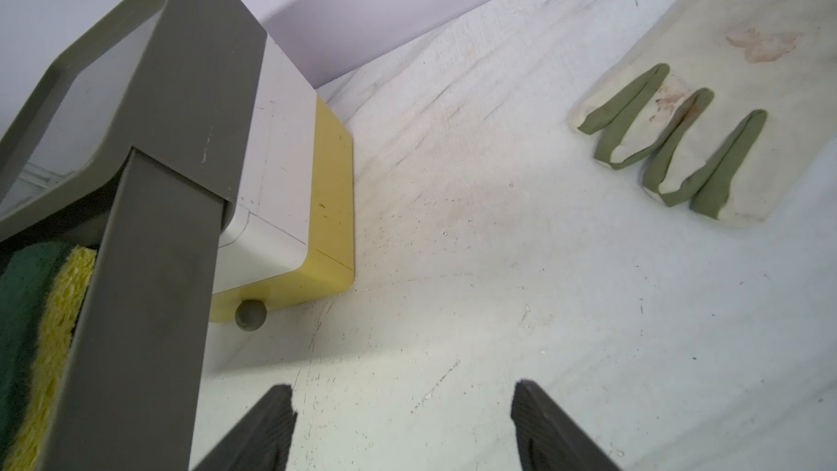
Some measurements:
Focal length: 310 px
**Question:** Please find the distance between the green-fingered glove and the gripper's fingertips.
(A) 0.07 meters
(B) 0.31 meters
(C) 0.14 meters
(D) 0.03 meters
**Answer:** (B) 0.31 meters

